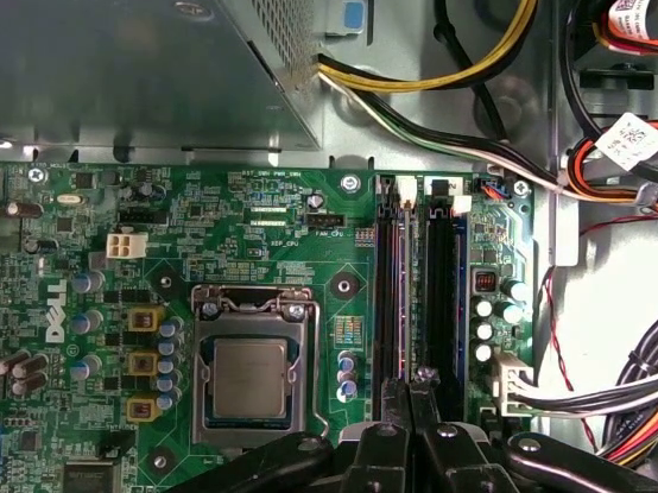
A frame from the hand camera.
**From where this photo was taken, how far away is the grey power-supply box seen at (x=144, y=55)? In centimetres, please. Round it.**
9

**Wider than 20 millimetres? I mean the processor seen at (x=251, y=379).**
Yes

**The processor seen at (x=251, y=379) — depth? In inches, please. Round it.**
8

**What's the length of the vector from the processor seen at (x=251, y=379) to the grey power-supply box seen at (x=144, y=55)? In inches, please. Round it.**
6

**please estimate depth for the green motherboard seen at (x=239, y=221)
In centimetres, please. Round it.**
20

